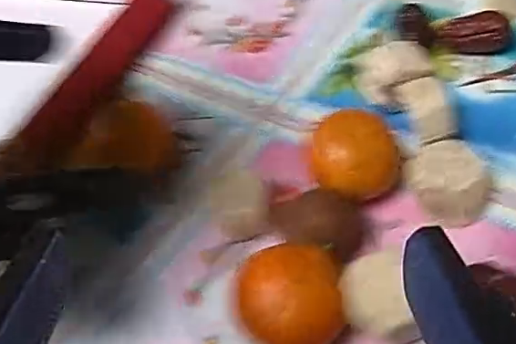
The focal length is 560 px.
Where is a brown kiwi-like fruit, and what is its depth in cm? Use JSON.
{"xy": [323, 218], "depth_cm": 16.5}
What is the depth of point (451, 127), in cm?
18.0
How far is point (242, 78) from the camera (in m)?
0.258
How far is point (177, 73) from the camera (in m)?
0.278
